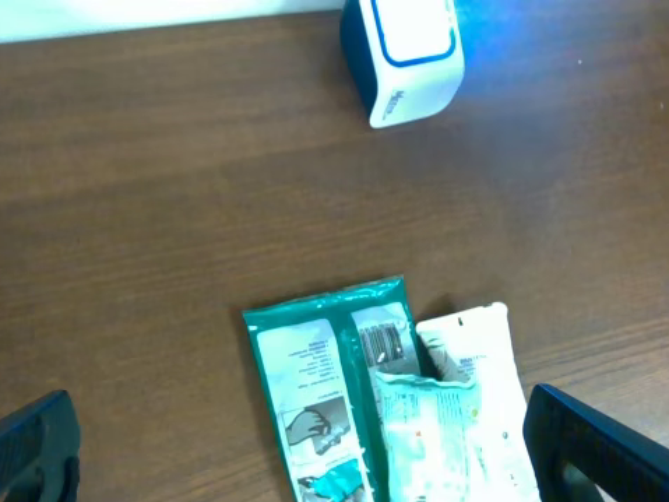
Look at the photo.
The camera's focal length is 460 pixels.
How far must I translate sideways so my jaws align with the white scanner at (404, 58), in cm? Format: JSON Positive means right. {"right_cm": 8.6}
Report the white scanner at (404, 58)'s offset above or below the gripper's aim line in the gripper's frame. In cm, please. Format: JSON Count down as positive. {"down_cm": -5.2}
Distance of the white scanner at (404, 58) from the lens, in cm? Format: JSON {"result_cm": 38.9}
